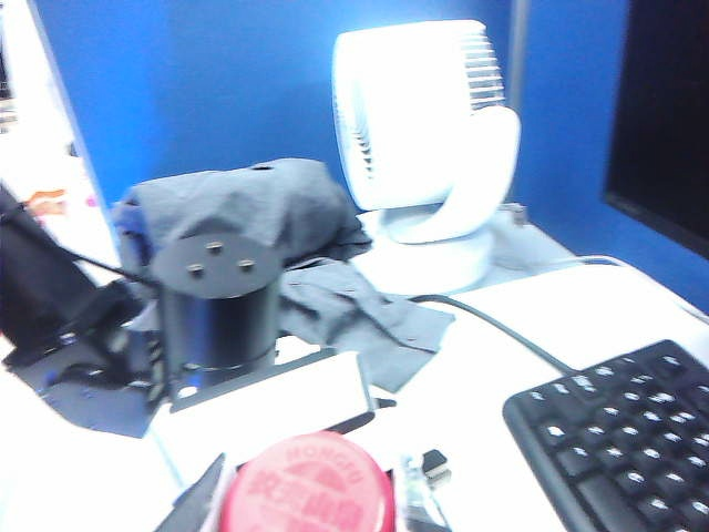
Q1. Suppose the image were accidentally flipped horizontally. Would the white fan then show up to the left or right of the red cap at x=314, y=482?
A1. Left.

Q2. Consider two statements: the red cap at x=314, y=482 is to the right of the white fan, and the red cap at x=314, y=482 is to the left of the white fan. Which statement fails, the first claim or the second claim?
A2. The first claim.

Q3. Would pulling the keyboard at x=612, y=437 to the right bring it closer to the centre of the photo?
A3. No.

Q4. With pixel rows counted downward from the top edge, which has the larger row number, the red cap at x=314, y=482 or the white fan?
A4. The red cap.

